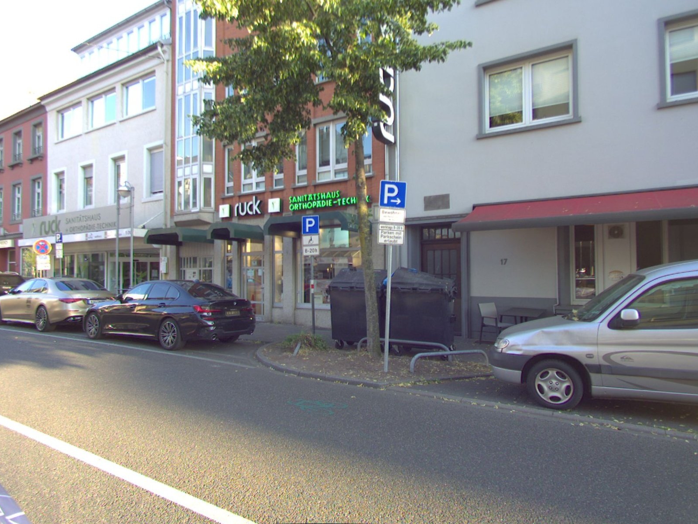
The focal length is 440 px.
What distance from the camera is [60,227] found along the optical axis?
17.5 metres

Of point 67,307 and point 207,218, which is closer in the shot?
point 67,307

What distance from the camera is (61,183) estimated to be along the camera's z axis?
2072cm

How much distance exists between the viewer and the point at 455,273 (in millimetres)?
10749

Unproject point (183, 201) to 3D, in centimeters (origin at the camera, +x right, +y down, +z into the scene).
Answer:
(-577, -202, 1480)

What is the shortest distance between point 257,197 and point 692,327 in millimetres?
11306

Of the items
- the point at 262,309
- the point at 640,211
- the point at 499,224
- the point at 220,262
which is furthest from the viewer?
the point at 262,309

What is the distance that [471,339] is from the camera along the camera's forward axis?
10131mm

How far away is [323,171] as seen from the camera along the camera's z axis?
12.5 metres

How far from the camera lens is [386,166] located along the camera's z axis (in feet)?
37.2

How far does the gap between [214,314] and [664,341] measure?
7102mm

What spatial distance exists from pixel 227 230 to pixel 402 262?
5505 mm

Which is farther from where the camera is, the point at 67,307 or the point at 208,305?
the point at 67,307

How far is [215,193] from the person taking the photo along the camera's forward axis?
1450 centimetres

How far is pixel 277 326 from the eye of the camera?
41.7ft

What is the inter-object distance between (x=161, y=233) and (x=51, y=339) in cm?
464

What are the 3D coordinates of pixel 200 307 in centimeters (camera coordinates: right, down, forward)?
(-297, 89, 855)

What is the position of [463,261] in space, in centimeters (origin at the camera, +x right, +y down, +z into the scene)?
(272, 0, 1058)

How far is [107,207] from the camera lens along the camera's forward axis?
58.7 feet

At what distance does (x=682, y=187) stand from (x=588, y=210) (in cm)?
203

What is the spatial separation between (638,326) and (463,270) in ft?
19.1

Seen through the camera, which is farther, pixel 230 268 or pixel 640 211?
pixel 230 268

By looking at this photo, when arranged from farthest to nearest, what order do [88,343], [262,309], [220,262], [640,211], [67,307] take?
[262,309] → [220,262] → [67,307] → [88,343] → [640,211]
